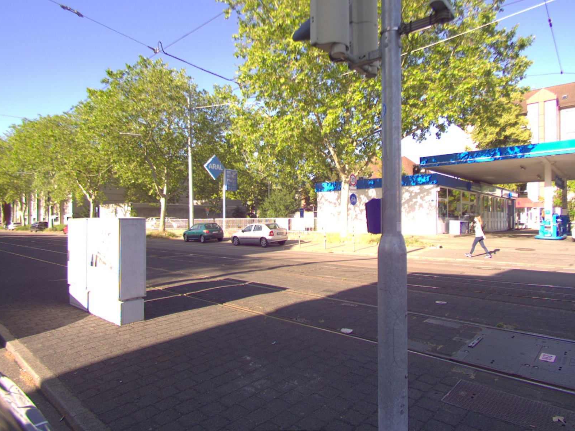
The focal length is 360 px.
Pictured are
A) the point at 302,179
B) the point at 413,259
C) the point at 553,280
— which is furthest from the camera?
the point at 302,179

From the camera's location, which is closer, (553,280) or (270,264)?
(553,280)

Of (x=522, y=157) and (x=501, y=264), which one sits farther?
(x=522, y=157)

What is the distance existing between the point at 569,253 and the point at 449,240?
20.6 ft

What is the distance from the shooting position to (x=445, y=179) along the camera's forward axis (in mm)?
23512

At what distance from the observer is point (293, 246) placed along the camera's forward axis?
70.1ft

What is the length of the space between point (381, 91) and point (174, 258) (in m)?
12.4

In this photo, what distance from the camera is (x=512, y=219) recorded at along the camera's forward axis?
123ft

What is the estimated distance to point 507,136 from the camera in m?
50.8

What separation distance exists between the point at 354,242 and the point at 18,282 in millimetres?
15674

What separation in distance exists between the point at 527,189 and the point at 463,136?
13.1m

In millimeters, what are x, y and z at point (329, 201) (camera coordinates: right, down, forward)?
(3327, -1086, 28165)

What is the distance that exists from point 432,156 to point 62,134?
137 ft

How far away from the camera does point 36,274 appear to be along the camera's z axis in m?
9.78

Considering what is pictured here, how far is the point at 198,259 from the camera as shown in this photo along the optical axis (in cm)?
1266

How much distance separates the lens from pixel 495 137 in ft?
158

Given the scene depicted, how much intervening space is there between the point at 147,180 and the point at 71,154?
8.93 metres

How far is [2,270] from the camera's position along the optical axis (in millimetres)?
10689

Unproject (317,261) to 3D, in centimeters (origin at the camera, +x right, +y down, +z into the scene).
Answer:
(104, 152, 1218)

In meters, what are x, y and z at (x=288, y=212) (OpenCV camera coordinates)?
(0.12, -0.22, 31.62)

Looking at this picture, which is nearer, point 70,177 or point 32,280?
point 32,280

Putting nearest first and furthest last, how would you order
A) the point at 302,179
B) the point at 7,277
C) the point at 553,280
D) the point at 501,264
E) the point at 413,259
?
the point at 553,280 → the point at 7,277 → the point at 501,264 → the point at 413,259 → the point at 302,179

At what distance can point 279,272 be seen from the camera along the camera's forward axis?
30.9ft
